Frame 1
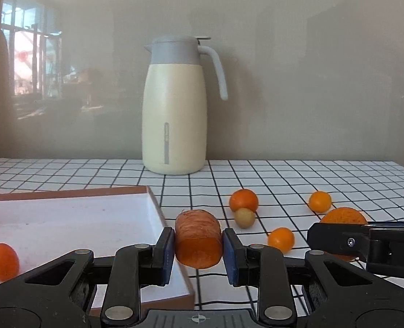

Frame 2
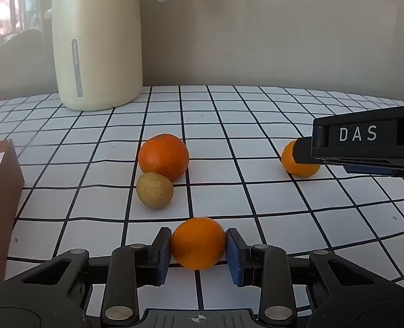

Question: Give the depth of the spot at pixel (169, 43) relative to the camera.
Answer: 17.3 in.

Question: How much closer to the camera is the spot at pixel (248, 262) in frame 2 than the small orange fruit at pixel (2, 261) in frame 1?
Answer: 3.7 in.

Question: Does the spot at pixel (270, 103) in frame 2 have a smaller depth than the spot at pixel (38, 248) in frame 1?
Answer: No.

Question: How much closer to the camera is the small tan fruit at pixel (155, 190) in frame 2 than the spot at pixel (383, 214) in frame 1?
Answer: 7.5 in.

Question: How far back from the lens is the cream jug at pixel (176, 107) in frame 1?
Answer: 19.5 in.

